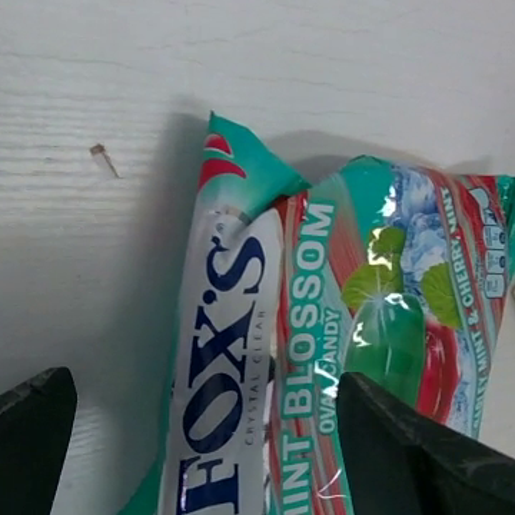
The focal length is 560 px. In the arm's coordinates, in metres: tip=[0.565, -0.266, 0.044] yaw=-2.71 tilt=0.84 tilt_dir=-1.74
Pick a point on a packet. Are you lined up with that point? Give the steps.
Packet: pixel (376, 271)
Going straight down, the gripper lands at: (200, 383)
Gap right in the picture ≈ 0.055 m
Gap up in the picture ≈ 0.026 m
Picture right, in the arm's axes = (cos(yaw), sin(yaw)) = (cos(-2.71), sin(-2.71)) = (-0.908, -0.418)
Picture up, in the arm's axes = (-sin(yaw), cos(yaw)) = (0.418, -0.908)
Move = gap right × picture right + gap up × picture up = 0.055 × (-0.908, -0.418) + 0.026 × (0.418, -0.908) = (-0.039, -0.047) m
Target = tip + move = (0.565, -0.266) + (-0.039, -0.047) = (0.526, -0.313) m
Length of the move = √((-0.039)² + (-0.047)²) = 0.061 m
Lined up (within 0.02 m)? 0.061 ≥ 0.02, so no
